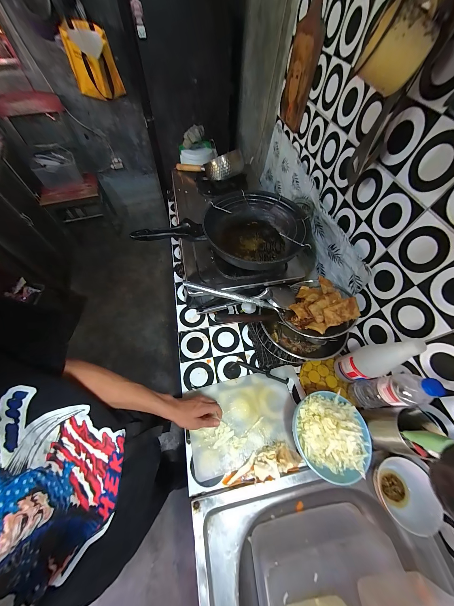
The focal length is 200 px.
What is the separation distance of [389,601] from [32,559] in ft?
1.685

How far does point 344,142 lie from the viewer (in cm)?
50.9

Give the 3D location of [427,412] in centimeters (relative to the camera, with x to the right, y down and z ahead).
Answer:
(39.4, 21.5, 38.7)

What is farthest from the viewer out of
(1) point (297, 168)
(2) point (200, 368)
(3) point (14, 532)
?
(1) point (297, 168)

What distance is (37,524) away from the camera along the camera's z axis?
23.2cm

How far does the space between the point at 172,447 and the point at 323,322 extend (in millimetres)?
1127

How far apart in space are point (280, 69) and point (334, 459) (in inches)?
51.23

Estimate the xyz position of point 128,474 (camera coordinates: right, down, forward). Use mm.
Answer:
(-179, 310, 356)

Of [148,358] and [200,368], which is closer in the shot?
[200,368]

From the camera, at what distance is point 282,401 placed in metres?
0.533

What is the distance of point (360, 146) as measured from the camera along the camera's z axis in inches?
17.22

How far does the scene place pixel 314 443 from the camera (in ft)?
1.407

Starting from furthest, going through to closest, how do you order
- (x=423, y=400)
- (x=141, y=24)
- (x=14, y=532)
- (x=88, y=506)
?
(x=141, y=24) → (x=423, y=400) → (x=88, y=506) → (x=14, y=532)

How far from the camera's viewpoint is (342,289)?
0.575 meters

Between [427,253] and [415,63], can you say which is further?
[427,253]

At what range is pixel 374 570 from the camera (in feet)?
1.189

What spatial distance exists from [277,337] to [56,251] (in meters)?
1.632

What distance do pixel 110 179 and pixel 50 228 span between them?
0.677m

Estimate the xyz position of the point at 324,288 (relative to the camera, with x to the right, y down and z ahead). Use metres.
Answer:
(0.275, -0.040, 0.556)

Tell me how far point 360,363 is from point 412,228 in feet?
1.007

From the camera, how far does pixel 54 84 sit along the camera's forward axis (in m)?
1.092

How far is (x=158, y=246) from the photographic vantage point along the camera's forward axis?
1.792 meters

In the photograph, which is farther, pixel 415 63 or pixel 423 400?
pixel 423 400
